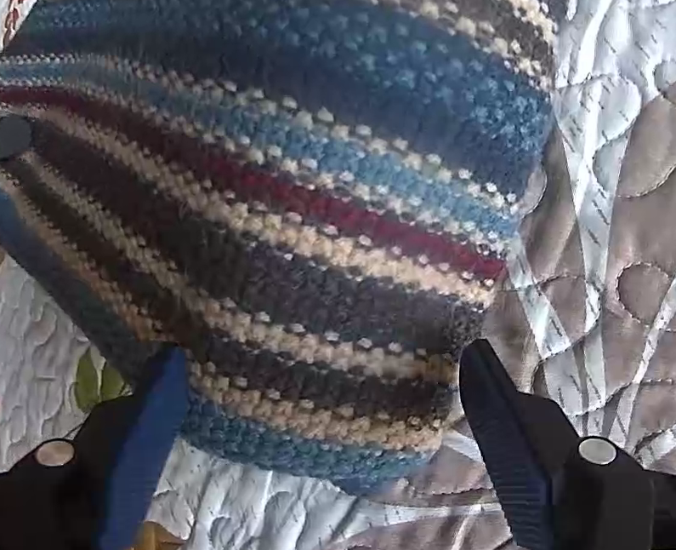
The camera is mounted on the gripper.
Prompt: What distance is pixel <292, 405> from the camera at?
(A) 11.4 cm
(B) 21.5 cm
(C) 40.4 cm
Response: (A)

Prompt: What distance is there between pixel <156, 410> and pixel <354, 521>?
(A) 8.6 cm
(B) 16.3 cm
Response: (A)

Prompt: Camera distance of pixel <12, 290>?
(A) 12.9 cm
(B) 18.9 cm
(C) 27.8 cm
(D) 40.9 cm
Response: (C)

Prompt: How much distance separates the camera from pixel <409, 88>?
(A) 27.4 cm
(B) 10.1 cm
(C) 16.6 cm
Response: (B)

